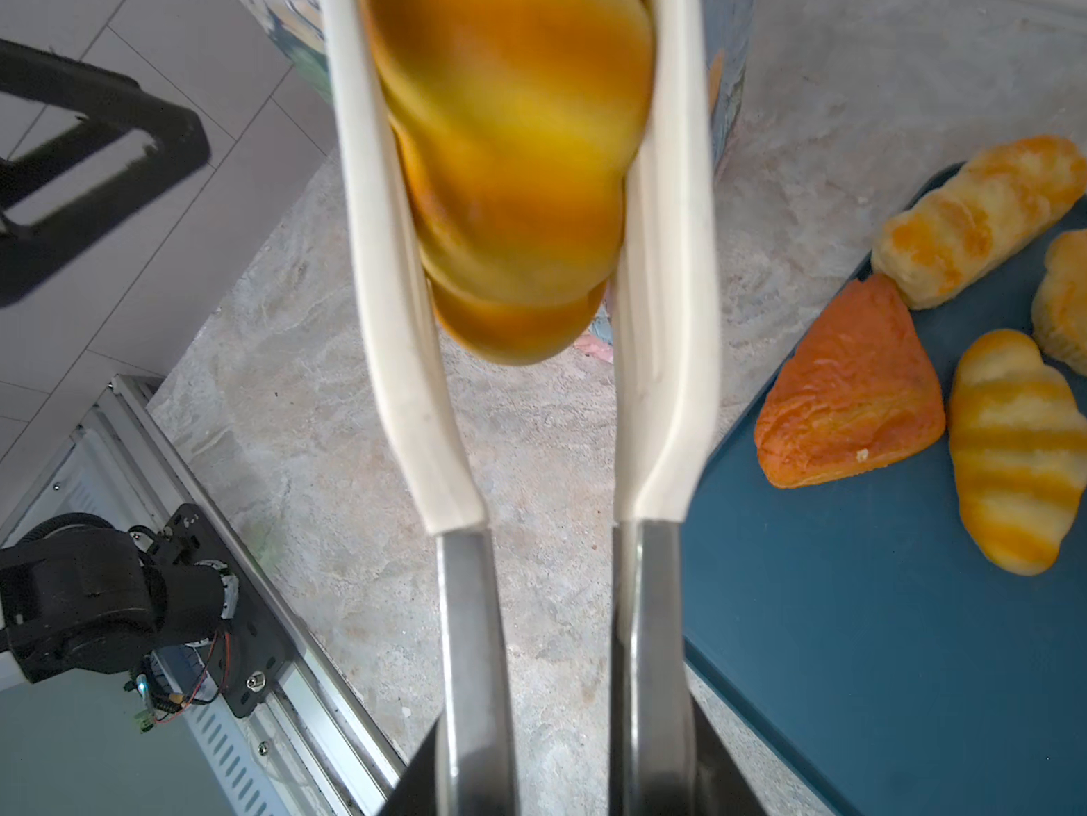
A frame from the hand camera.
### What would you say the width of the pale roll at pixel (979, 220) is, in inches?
2.3 inches.

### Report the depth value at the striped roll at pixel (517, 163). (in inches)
2.7 inches.

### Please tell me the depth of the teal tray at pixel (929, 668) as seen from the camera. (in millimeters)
277 millimeters.

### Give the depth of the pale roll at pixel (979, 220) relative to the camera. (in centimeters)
28.3 centimeters.

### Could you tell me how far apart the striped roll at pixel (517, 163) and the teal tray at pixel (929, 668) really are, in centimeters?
35.0 centimeters.

